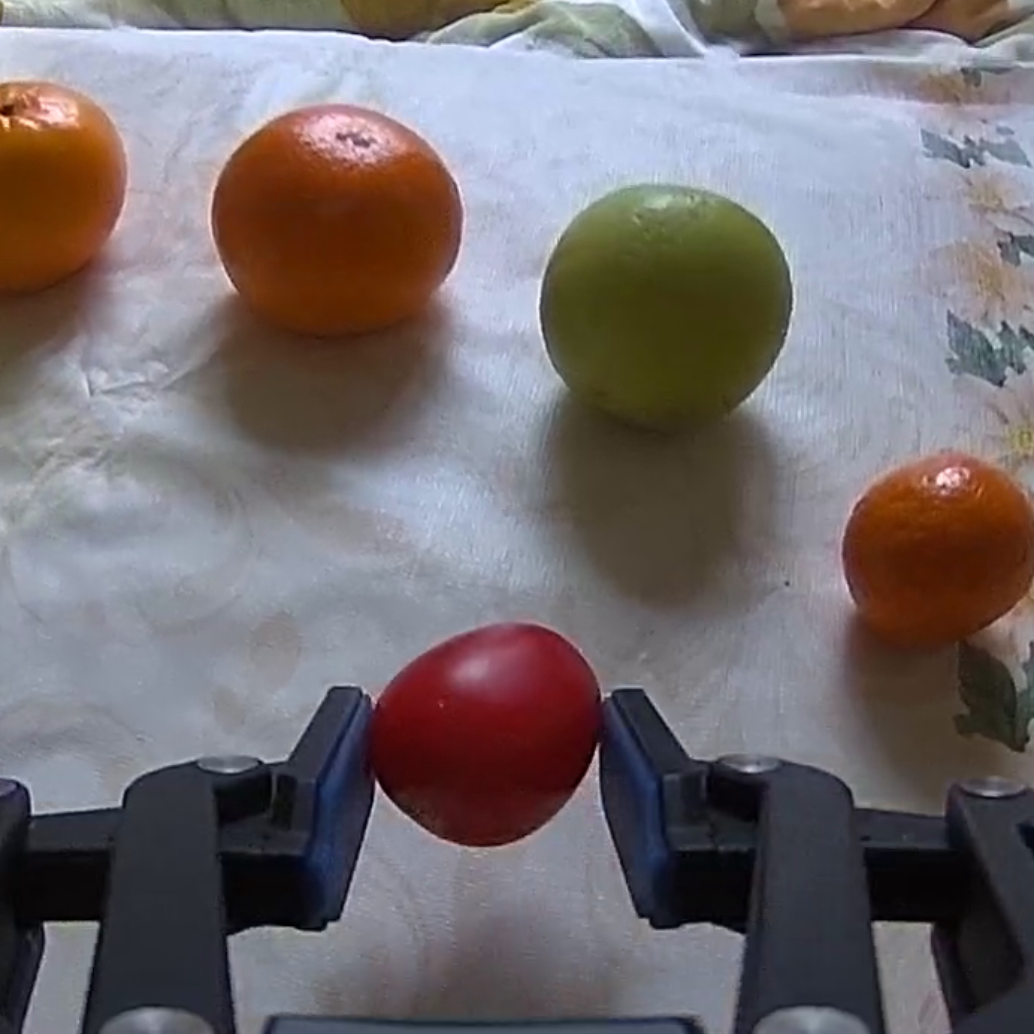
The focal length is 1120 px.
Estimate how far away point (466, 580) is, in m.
0.211
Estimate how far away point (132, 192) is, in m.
0.301
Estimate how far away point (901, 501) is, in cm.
18.7
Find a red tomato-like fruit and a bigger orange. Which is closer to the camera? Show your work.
Red tomato-like fruit: at (484, 735), depth: about 12.8 cm
Bigger orange: at (335, 209), depth: about 23.4 cm
Comparison: 12.8 < 23.4
Closer: red tomato-like fruit
